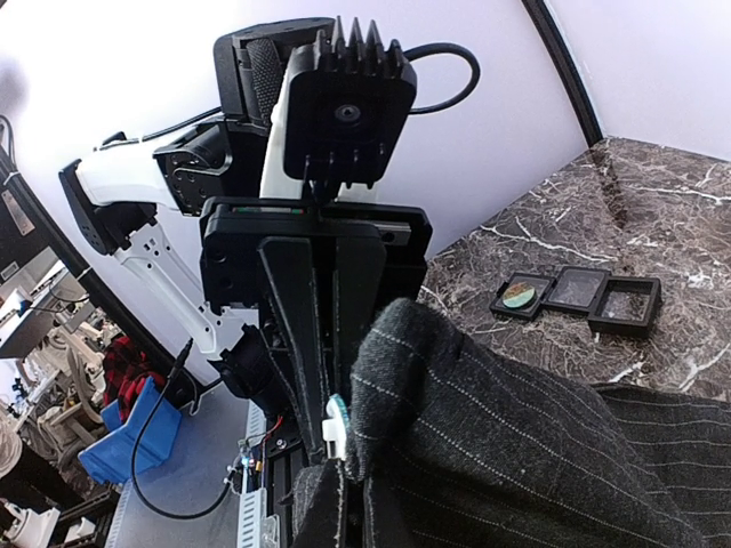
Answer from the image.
i need the depth for pixel [145, 277]
I need it in mm. Answer in JSON.
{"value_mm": 435}
From where this photo was taken, how far away is pixel [213, 506]? I need it in mm. Answer in JSON.
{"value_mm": 454}
I need to know if pixel [320, 313] is closer than 70 millimetres to the camera. Answer in JSON.
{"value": false}
Distance of pixel [675, 208] from the lens? I need it in mm. Answer in JSON.
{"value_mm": 399}
how far away is pixel [265, 79] from pixel [213, 506]
I need it in mm. Answer in JSON.
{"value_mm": 524}
the depth at pixel [265, 79]? I need it in mm. Answer in JSON.
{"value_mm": 191}
pixel [519, 422] further than 200 millimetres from cam
Answer in JSON.
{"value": false}
At what distance from the camera does pixel [316, 158] appear? I need it in mm. Answer in JSON.
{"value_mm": 120}
